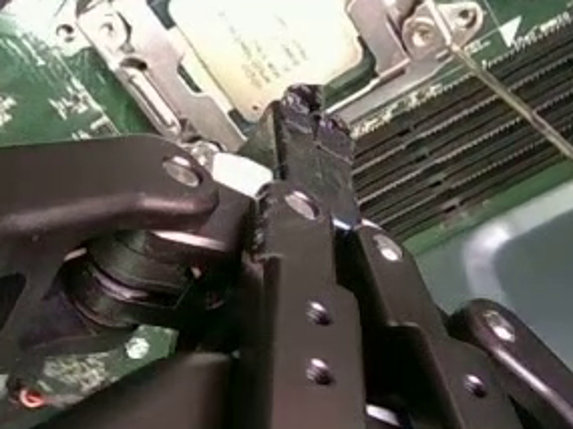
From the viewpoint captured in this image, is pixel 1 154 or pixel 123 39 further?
pixel 123 39

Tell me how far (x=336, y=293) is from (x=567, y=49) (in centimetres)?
14.7

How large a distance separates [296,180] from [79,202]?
0.171 feet

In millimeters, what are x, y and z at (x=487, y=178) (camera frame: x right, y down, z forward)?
(60, -11, 242)

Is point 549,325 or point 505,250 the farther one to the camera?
point 505,250

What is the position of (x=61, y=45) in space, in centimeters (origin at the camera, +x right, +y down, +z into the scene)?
(-6.3, -4.7, 21.7)

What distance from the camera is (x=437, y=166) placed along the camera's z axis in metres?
0.24

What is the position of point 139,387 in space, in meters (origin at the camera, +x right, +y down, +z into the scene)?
(-0.015, 0.017, 0.080)

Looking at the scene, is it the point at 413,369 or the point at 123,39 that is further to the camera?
the point at 123,39

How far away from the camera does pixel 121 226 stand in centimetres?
10.3

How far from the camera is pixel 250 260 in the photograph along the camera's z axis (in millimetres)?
109

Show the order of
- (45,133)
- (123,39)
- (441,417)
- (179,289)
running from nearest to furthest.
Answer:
(441,417)
(179,289)
(123,39)
(45,133)

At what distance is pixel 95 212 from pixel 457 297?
0.16 metres

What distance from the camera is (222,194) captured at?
126 millimetres

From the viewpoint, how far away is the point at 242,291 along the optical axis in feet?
0.34

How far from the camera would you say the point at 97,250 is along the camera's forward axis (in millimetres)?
108

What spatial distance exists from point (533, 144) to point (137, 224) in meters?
0.16

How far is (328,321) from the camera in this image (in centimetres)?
9.6

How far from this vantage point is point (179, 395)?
0.267ft

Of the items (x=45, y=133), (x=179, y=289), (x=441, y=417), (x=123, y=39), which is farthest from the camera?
(x=45, y=133)

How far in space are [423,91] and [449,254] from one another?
54mm

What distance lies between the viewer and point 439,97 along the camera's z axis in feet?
0.75
